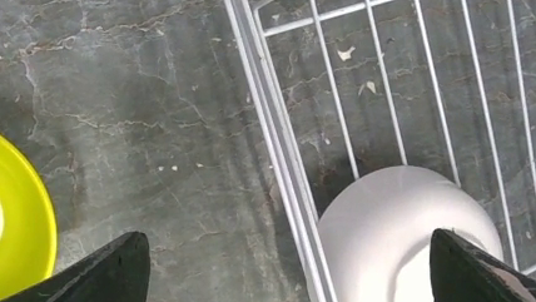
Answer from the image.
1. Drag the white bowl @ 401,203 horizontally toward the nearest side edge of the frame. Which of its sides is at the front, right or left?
right
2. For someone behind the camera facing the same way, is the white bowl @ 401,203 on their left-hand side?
no
